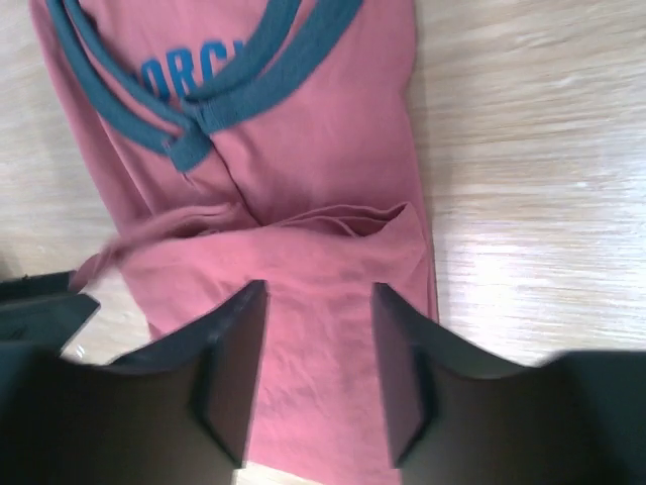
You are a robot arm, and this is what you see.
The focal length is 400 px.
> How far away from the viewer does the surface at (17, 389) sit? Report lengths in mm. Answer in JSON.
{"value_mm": 34}
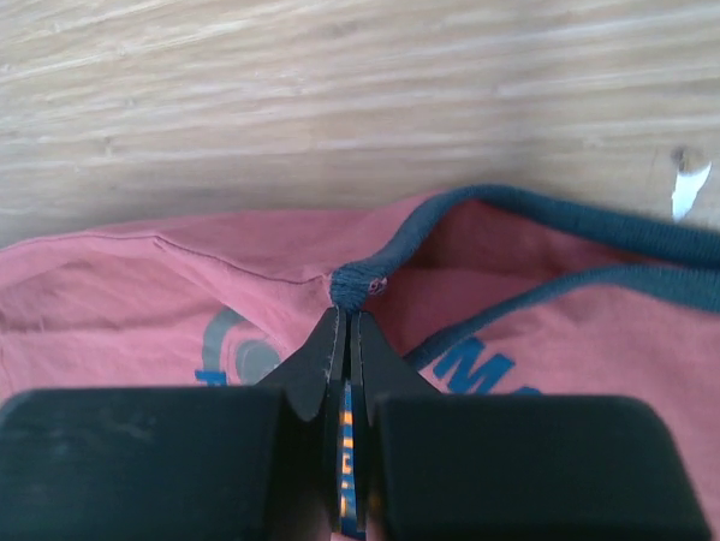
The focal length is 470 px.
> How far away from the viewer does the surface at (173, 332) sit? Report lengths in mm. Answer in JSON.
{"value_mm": 300}
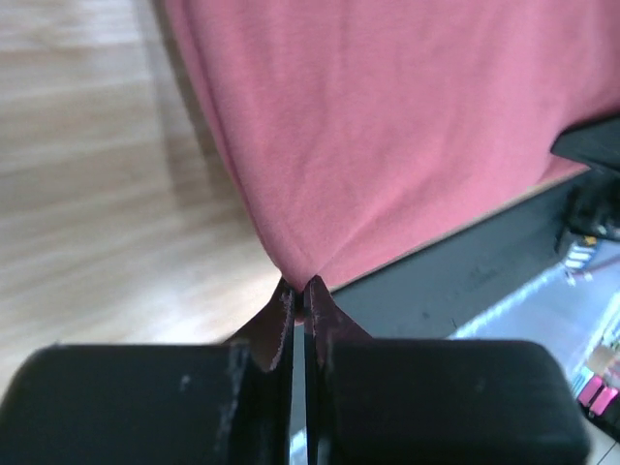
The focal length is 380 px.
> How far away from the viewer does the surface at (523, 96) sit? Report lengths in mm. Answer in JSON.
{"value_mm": 192}
